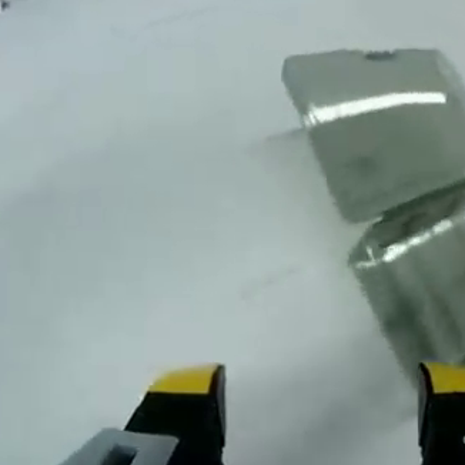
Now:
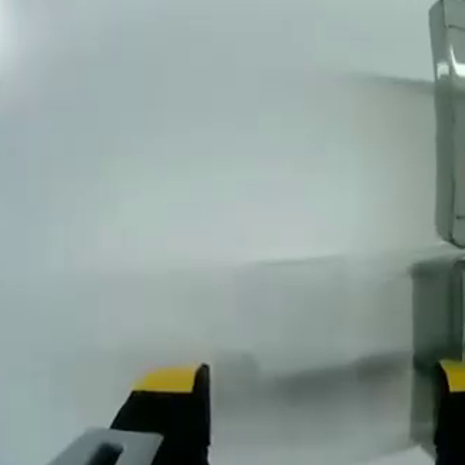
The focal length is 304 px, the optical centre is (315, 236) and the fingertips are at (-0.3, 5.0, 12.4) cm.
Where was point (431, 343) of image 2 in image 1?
[391, 308]
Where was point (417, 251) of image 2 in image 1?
[345, 244]
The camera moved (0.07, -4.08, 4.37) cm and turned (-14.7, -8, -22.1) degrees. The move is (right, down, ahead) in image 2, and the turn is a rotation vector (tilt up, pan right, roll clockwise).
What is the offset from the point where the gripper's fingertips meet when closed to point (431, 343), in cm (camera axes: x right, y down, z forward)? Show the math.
In image 1: (391, 308)
Lens distortion: noticeable, but triangulation still works here
Corrected for the turn = (391, 308) rotated by (14.7, 8, 22.1) degrees = (415, 263)
Disparity in y = 263 - 343 = -80 px
Pixels from centre = 263 - 236 = 27 px
Depth = (focal length * move down - pixels from centre * move ahead) / disparity = (304 * (-4.08) - 27 * 4.37) / (-80) = (-1240.32 - 117.99) / (-80) = -1358.31 / (-80) = 17.0 cm
Right of the camera ≈ 7.2 cm
Down from the camera ≈ 6.6 cm
From the fingertips = (right, down, depth) - fingertips = (7.2, 6.6, 17.0) - (-0.3, 5.0, 12.4) = (7.5, 1.6, 4.6) cm
Between the fingers? no
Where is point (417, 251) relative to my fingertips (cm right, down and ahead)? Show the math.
In image 1: (345, 244)
Lens distortion: small
Corrected for the turn = (345, 244) rotated by (14.7, 8, 22.1) degrees = (399, 186)
Disparity in y = 186 - 251 = -65 px
Pixels from centre = 186 - 236 = -50 px
Depth = (focal length * move down - pixels from centre * move ahead) / disparity = (304 * (-4.08) - (-50) * 4.37) / (-65) = (-1240.32 - (-218.5)) / (-65) = -1021.82 / (-65) = 15.7 cm
Right of the camera ≈ 5.5 cm
Down from the camera ≈ 0.8 cm
From the fingertips = (right, down, depth) - fingertips = (5.5, 0.8, 15.7) - (-0.3, 5.0, 12.4) = (5.8, -4.2, 3.3) cm
Between the fingers? no
